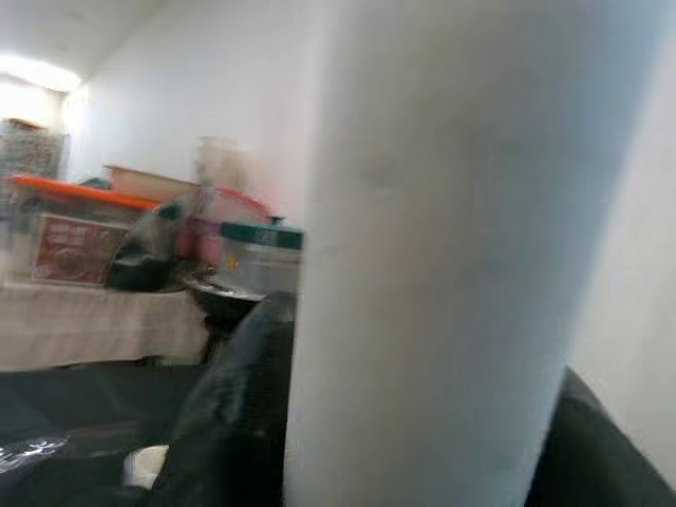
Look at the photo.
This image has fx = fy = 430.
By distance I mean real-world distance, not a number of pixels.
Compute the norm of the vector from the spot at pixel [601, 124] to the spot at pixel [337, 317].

~0.04 metres

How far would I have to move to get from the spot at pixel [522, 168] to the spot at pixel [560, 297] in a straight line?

~0.02 metres

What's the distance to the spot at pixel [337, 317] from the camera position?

~0.06 metres

